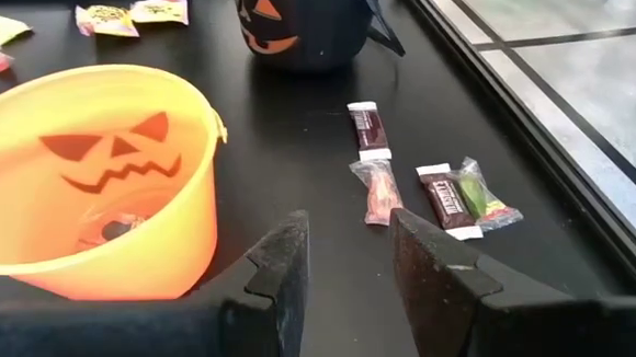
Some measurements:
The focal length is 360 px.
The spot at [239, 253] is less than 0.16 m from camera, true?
no

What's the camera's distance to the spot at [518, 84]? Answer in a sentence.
That's 1.801 m.

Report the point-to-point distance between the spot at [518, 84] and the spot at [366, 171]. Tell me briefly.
1.824 m or so.

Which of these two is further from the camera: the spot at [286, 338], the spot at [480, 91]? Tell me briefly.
Probably the spot at [480, 91].

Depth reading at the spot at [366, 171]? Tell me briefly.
Roughly 0.328 m from the viewpoint.

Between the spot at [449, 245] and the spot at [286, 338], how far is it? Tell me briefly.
0.040 m or so.

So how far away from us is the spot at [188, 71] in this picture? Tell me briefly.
Depth: 0.413 m.

